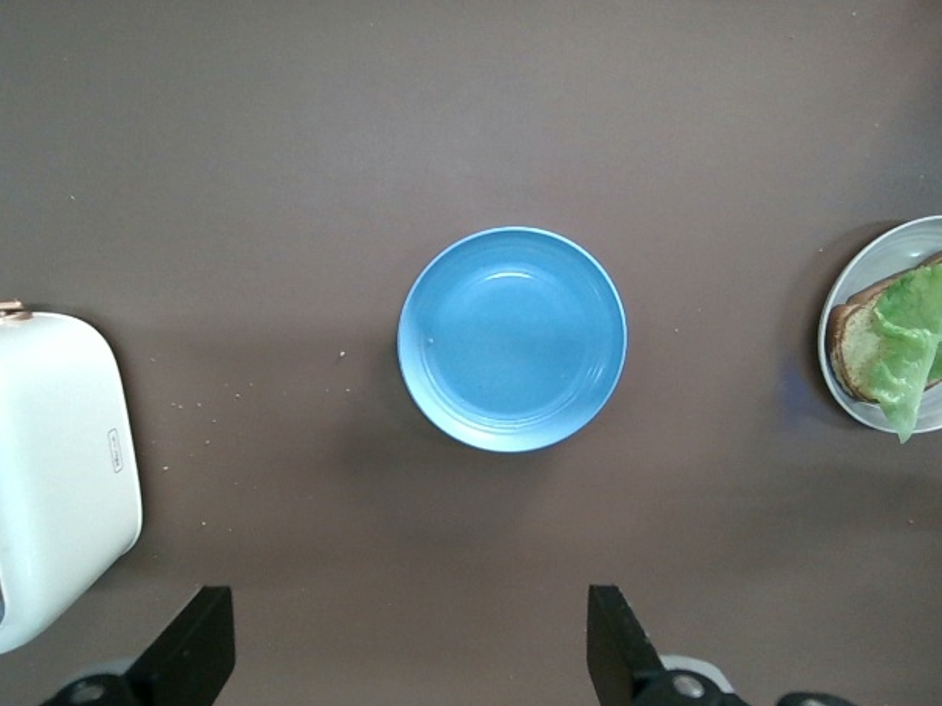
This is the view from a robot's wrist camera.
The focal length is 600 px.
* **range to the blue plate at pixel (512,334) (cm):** 53
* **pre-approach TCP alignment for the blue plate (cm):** right: 6 / up: 6
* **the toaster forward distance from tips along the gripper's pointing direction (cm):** 25
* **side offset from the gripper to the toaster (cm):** left: 27
